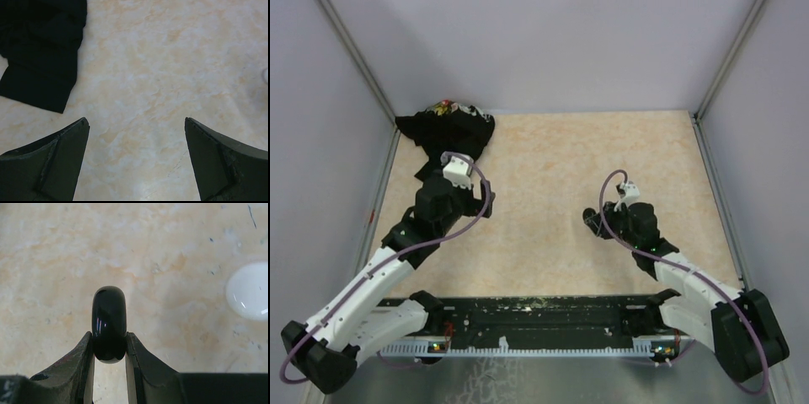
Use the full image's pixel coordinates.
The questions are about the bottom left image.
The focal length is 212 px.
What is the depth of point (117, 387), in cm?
23.3
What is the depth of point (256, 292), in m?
0.166
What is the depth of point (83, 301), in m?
0.278
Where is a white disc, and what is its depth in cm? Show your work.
Pixel: (260, 291)
Opposite edges: (258, 262), (258, 320)
Span in the image = 320 - 262 = 58 px
Physical span: about 4.8 cm
Depth = focal length * physical span / span in the image = 212 * 4.8 / 58 = 17.5 cm
